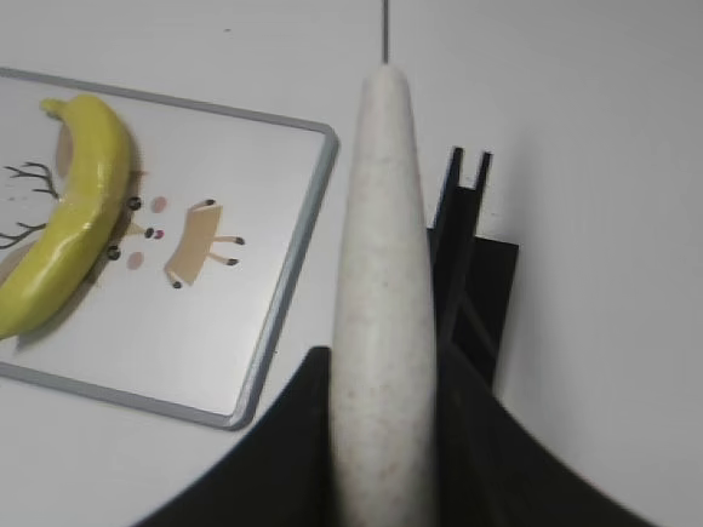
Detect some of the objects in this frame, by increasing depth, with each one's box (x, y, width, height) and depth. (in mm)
1. yellow banana: [0, 94, 132, 245]; 383 mm
2. white tray: [0, 68, 338, 361]; 394 mm

